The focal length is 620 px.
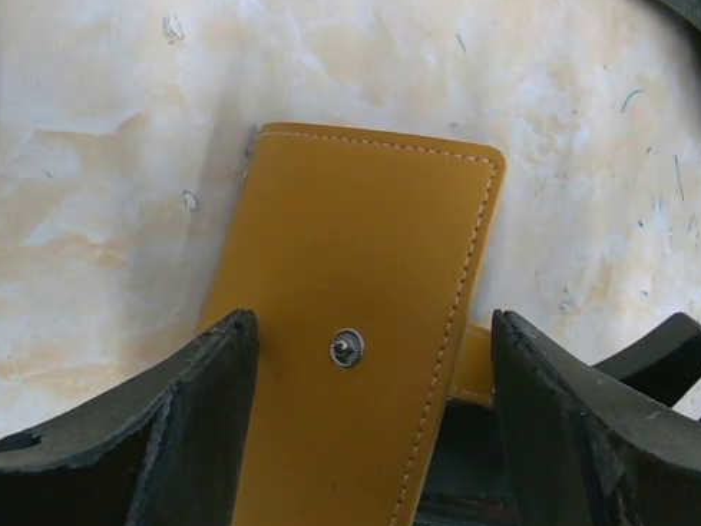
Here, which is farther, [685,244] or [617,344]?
[685,244]

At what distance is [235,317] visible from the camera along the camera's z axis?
0.142m

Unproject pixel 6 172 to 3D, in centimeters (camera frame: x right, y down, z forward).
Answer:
(-8.4, -2.2, 15.3)

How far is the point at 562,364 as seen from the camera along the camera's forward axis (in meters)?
0.107

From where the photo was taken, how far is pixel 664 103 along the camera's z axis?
292 mm

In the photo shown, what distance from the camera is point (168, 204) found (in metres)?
0.174

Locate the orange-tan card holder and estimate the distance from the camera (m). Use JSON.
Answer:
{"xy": [370, 218], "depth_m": 0.152}

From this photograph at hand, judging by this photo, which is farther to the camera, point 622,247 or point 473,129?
point 622,247

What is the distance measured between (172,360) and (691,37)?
0.306 metres

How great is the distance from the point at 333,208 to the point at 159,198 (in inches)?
2.02

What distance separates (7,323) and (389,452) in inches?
3.89

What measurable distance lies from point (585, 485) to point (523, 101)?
0.188m

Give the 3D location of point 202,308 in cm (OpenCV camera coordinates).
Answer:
(-4.3, 1.3, 18.2)

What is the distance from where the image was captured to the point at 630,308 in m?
0.290

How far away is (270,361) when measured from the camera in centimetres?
15.7

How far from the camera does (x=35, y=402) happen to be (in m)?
0.161

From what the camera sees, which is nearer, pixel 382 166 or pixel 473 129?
pixel 382 166

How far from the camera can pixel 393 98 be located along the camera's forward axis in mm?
210
